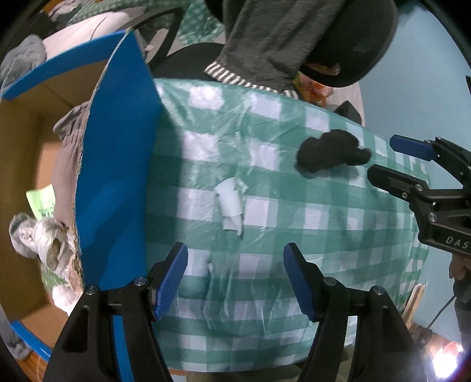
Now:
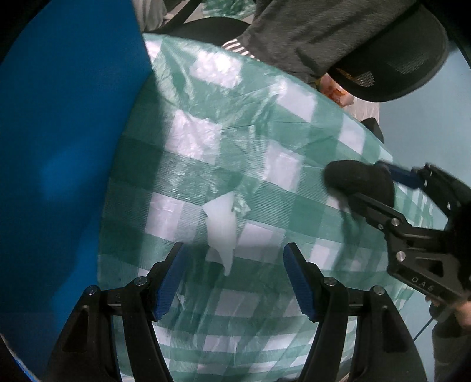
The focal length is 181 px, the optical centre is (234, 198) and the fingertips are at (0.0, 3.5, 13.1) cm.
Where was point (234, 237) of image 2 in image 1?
[240, 209]
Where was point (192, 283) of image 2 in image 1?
[216, 250]
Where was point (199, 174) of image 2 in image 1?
[209, 170]
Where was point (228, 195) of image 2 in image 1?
[229, 180]
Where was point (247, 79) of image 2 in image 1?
[227, 100]
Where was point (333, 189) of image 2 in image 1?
[310, 163]
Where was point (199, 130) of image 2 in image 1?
[203, 141]
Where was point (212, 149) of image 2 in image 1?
[214, 152]
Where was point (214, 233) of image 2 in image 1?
[225, 208]
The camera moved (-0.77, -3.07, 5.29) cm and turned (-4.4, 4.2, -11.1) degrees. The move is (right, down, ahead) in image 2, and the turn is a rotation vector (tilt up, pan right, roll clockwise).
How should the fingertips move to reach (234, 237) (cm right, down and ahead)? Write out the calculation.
Same point in image 1: (240, 209)
Lens distortion: small
With the camera's turn undone = (240, 209) rotated by (4.4, -4.2, 11.1) degrees = (226, 195)
Parallax in y = 195 − 237 = -42 px
Pixels from centre = 195 − 198 = -3 px
Depth = (focal length × move down − pixels from centre × move ahead) / parallax = (181 × (-3.07) − (-3) × 5.29) / (-42) = (-555.67 − (-15.87)) / (-42) = -539.8 / (-42) = 12.9 cm
Right of the camera = (x − centre x) × depth / focal length = (234 − 234) × 12.9 / 181 = 0.0 cm
Down from the camera = (y − centre y) × depth / focal length = (237 − 198) × 12.9 / 181 = 2.8 cm
Offset = (right, down, depth) − fingertips = (0.0, 2.8, 12.9) − (0.0, 3.5, 13.1) = (0.0, -0.7, -0.2) cm
If I closed now, would that point be between the fingertips? yes
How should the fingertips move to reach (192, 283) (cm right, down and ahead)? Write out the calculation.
Same point in image 1: (216, 250)
Lens distortion: too large to triangulate
Depth by eye ≈ 12.5 cm
Right of the camera ≈ -3.2 cm
Down from the camera ≈ 6.5 cm
Offset = (right, down, depth) − fingertips = (-3.2, 6.5, 12.5) − (0.0, 3.5, 13.1) = (-3.2, 3.0, -0.6) cm
If I closed now, would that point be between the fingertips? no
